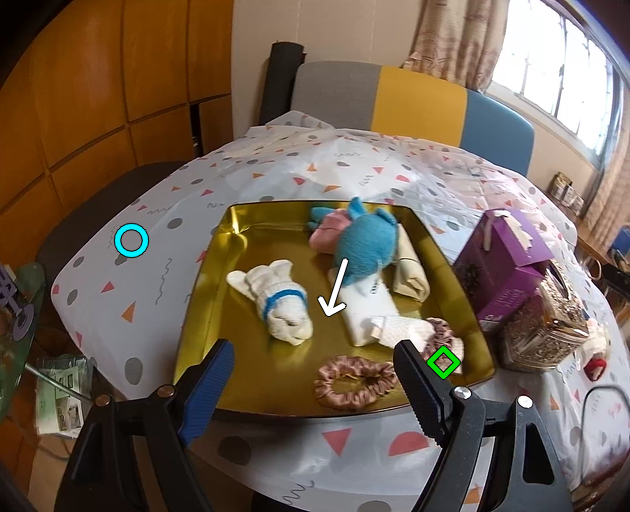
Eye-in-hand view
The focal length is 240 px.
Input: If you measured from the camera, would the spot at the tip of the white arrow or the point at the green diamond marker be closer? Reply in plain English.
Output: I'd say the point at the green diamond marker.
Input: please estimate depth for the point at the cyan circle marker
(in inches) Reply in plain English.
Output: Roughly 13.5 inches from the viewpoint.
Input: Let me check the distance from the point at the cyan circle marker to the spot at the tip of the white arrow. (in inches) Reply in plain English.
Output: 14.5 inches or so.
